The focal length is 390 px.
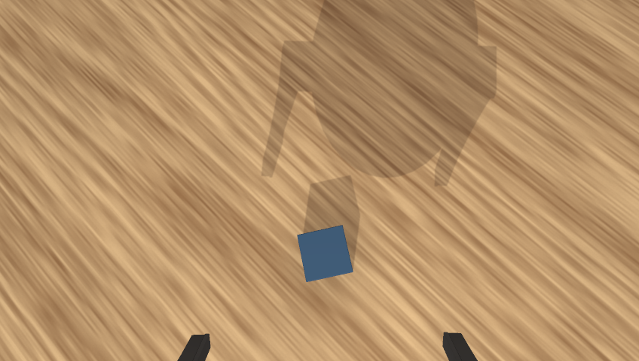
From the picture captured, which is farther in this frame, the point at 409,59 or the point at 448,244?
the point at 409,59

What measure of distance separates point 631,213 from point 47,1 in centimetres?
37.6

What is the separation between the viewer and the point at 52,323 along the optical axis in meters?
0.207

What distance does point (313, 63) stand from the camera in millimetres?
233

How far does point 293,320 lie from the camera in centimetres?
19.8

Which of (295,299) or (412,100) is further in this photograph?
(412,100)

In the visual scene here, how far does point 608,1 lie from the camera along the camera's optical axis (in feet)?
0.751

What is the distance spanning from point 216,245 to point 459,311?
0.430 ft

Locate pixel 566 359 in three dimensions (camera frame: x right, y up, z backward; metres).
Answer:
(0.118, -0.086, -0.185)

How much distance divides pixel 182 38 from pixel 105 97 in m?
0.060

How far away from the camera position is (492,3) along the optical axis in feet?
0.768

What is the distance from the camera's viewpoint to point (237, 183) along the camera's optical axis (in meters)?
0.218

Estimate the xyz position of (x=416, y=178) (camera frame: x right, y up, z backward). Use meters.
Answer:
(0.053, 0.001, -0.211)

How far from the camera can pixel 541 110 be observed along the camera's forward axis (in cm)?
21.6

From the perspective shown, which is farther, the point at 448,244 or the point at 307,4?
the point at 307,4

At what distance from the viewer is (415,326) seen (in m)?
0.193

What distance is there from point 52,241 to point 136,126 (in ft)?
0.261

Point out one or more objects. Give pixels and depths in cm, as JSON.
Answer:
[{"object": "cube", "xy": [325, 253], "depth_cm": 18.3}]
